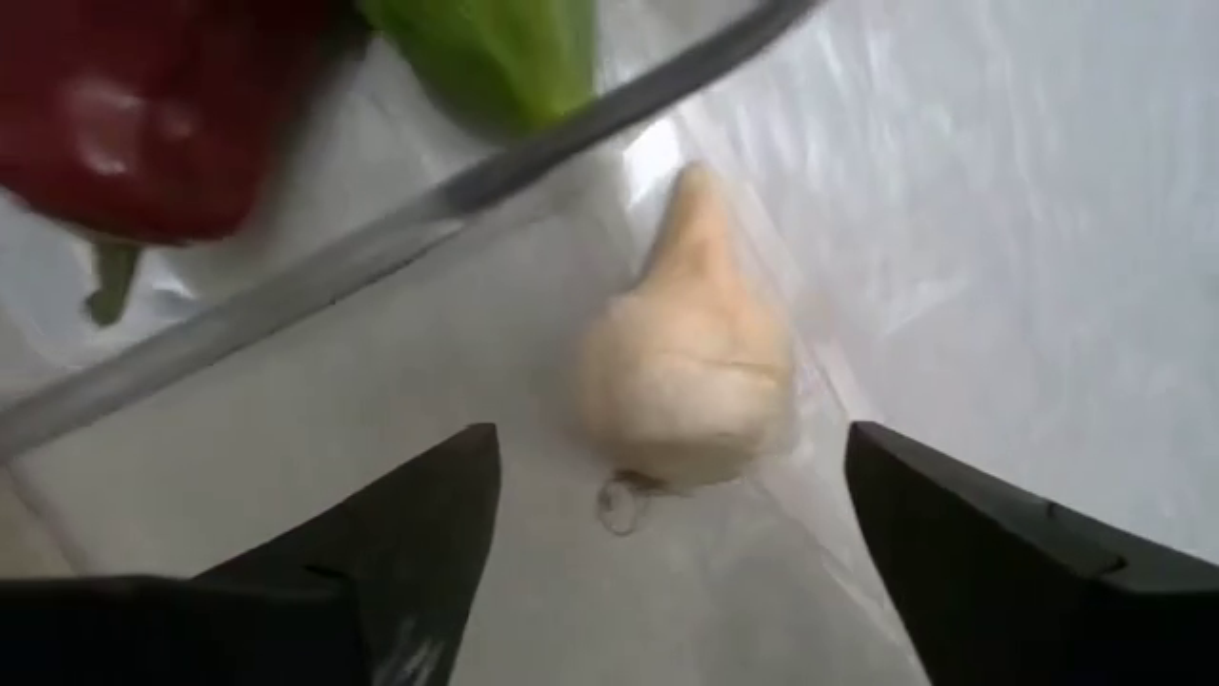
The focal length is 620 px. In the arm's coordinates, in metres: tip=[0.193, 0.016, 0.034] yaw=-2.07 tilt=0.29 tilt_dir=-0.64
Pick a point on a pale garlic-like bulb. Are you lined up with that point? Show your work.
Pale garlic-like bulb: at (688, 363)
Going straight down, the gripper lands at: (648, 409)
Error right in the image ≈ 0.008 m
Error up in the image ≈ 0.012 m
Image right, in the arm's axes = (cos(yaw), sin(yaw)) = (cos(-2.07), sin(-2.07)) = (-0.479, -0.878)
Image up, in the arm's axes = (-sin(yaw), cos(yaw)) = (0.878, -0.479)
Move = error right × image right + error up × image up = 0.008 × (-0.479, -0.878) + 0.012 × (0.878, -0.479) = (0.007, -0.013) m
New position = tip + move = (0.193, 0.016) + (0.007, -0.013) = (0.200, 0.003) m
Distance to move = √(0.007² + (-0.013)²) = 0.015 m
Lined up (within 0.02 m)? 0.015 < 0.02, so yes
